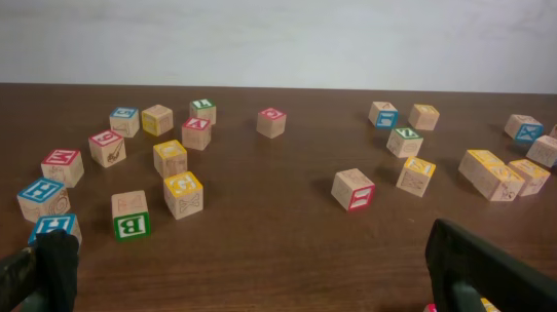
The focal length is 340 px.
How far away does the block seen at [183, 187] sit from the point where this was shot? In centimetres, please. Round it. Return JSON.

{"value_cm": 33}

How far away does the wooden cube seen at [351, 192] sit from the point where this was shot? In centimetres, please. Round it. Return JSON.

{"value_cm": 35}

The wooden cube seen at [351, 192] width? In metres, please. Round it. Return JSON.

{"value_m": 0.05}

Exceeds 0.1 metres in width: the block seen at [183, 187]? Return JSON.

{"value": false}

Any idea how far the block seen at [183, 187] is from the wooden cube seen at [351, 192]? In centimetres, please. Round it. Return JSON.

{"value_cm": 17}

